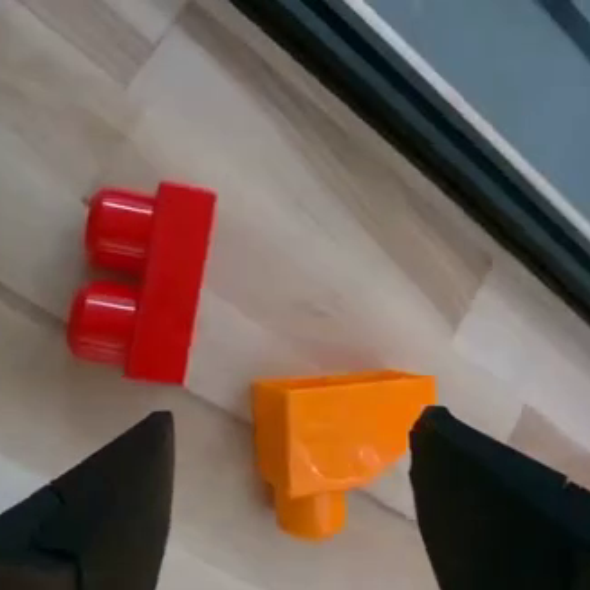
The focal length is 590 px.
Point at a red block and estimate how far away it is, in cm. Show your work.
Pixel: (147, 282)
Endpoints: (122, 368), (154, 196)
Size in pixels = √((154 - 122)² + (368 - 196)²) = 175 px
Actual size ≈ 5.6 cm
Distance from the camera = focal length · actual size / size in pixels = 590 · 5.6 / 175 = 18.9 cm
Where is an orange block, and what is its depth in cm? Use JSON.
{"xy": [338, 439], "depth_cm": 20.8}
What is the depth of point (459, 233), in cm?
26.2
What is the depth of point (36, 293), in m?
0.20
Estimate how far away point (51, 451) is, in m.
0.20
